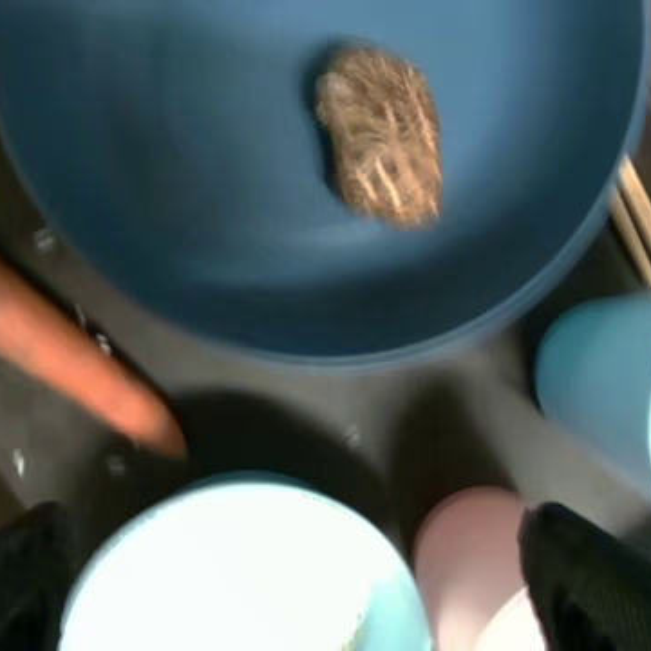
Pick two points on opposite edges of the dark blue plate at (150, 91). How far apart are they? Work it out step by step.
Real size ≈ 18.1 cm
Edges: (26, 182), (610, 182)
Size in the image = 610 − 26 = 584 px
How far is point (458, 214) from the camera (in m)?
0.223
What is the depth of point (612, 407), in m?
0.179
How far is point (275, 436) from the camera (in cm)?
22.8
